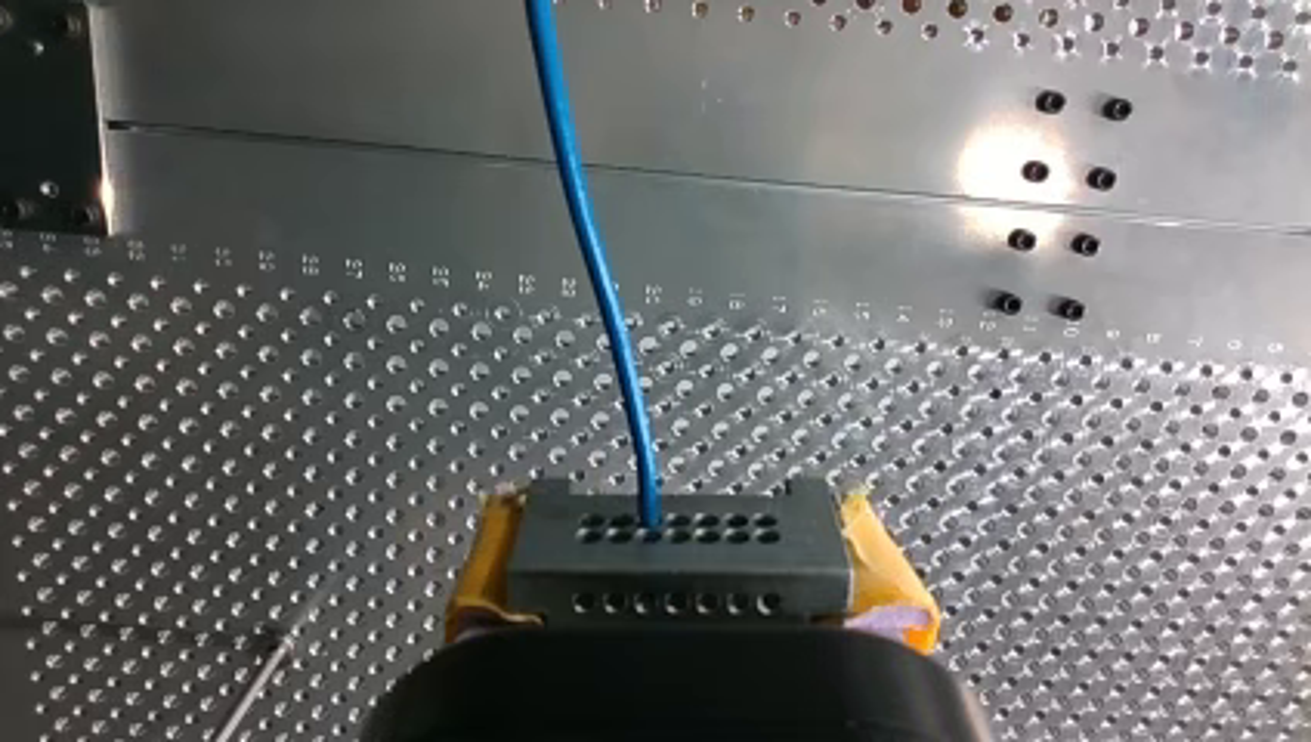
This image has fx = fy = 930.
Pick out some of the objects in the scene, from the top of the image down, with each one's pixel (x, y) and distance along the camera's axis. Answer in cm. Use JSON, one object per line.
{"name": "black metal bracket", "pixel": [51, 131], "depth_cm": 41.1}
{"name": "black screw", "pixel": [20, 208], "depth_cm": 41.6}
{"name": "black screw", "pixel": [81, 217], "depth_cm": 42.1}

